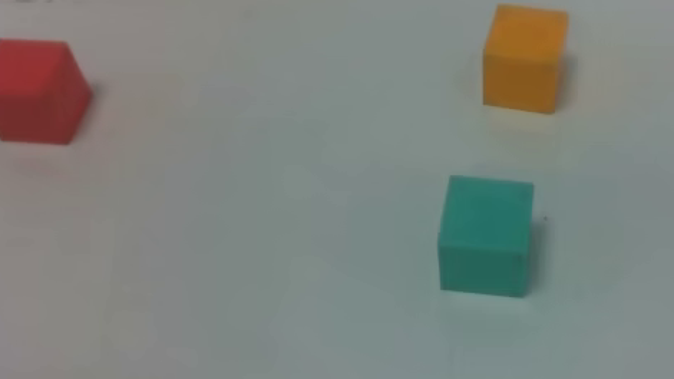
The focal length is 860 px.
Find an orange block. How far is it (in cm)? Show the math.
Pixel: (524, 46)
Endpoints: (517, 108), (530, 7)
Size in the image = √((530 - 517)² + (108 - 7)²) = 102 px
Physical size ≈ 5.5 cm
Depth = focal length · physical size / size in the image = 860 · 5.5 / 102 = 46.4 cm
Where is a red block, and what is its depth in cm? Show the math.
Pixel: (36, 92)
Endpoints: (33, 141), (38, 42)
Size in the image = √((38 - 33)² + (141 - 42)²) = 99 px
Physical size ≈ 5.3 cm
Depth = focal length · physical size / size in the image = 860 · 5.3 / 99 = 46.0 cm
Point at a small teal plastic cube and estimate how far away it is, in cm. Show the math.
Pixel: (486, 226)
Endpoints: (482, 293), (488, 180)
Size in the image = √((488 - 482)² + (293 - 180)²) = 113 px
Physical size ≈ 5.3 cm
Depth = focal length · physical size / size in the image = 860 · 5.3 / 113 = 40.3 cm
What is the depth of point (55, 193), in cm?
46.1
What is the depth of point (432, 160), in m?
0.47
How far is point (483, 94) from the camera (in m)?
0.48
